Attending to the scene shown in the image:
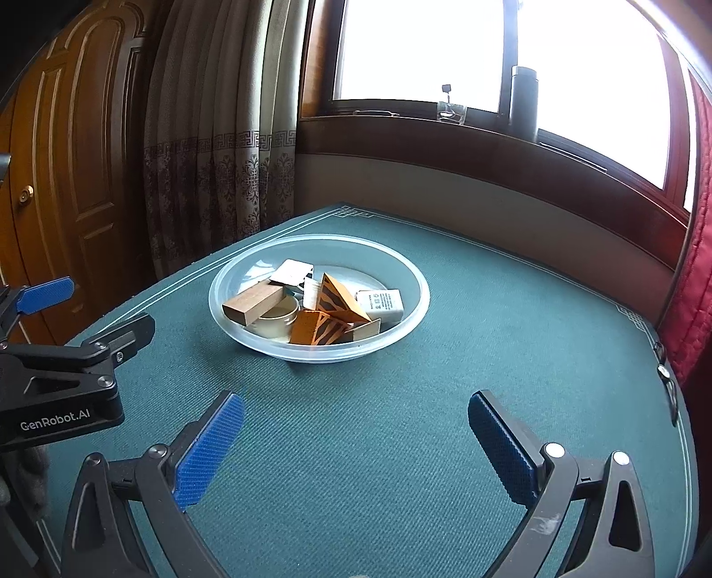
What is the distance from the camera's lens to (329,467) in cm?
15.2

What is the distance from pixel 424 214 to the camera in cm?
58.1

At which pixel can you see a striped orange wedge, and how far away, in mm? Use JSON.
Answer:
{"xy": [337, 295], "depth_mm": 225}

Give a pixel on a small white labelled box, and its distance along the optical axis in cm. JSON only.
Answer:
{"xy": [381, 303], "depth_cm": 25.4}

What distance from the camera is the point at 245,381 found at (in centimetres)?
20.1

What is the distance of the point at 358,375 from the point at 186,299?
0.22 metres

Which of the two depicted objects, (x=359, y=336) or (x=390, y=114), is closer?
(x=359, y=336)

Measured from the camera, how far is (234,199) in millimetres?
720

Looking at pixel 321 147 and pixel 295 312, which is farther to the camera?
pixel 321 147

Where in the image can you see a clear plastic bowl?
(413, 311)

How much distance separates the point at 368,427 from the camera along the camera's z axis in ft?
0.59

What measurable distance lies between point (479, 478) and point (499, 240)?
501 millimetres

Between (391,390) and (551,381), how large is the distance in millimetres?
164

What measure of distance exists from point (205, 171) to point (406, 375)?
2.953 ft

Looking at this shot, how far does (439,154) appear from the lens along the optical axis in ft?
1.63

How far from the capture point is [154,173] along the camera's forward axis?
66.4 centimetres

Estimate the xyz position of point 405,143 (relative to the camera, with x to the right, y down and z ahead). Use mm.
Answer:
(107, -377, 521)

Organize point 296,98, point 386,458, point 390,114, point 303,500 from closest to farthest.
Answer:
1. point 303,500
2. point 386,458
3. point 390,114
4. point 296,98

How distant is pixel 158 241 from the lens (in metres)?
0.80

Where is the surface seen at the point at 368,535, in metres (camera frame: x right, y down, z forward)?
(0.006, 0.126, 0.117)
